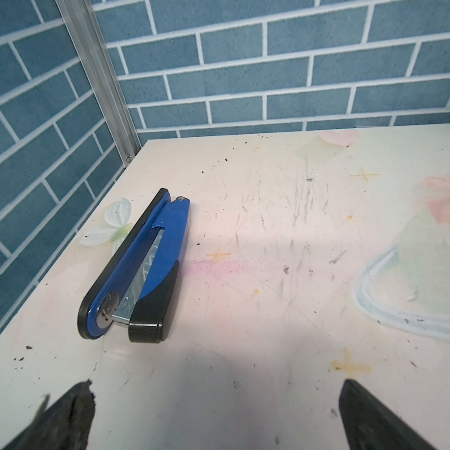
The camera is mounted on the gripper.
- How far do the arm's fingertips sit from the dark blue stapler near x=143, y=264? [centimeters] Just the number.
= 15.7
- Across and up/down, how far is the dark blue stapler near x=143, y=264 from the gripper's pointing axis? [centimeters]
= left 6.6, down 3.6
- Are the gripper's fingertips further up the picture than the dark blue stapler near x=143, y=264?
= no
